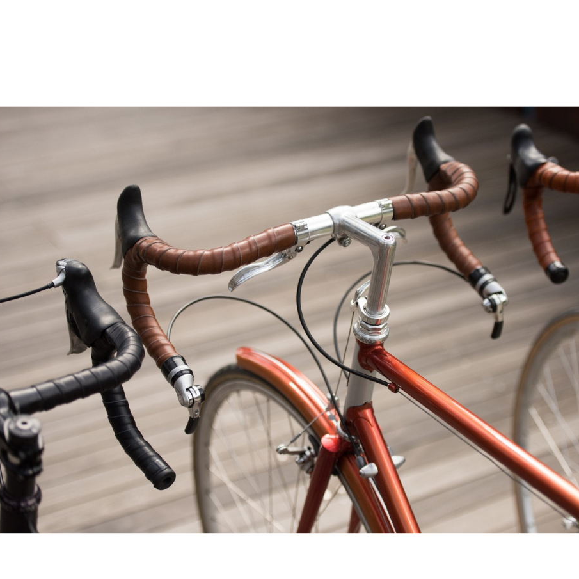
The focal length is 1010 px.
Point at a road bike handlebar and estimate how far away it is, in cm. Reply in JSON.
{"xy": [289, 239], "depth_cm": 110.9}
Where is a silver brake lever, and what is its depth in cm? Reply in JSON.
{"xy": [261, 267], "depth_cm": 111.9}
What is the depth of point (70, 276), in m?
1.070
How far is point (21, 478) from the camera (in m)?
0.910
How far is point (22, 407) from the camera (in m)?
0.912
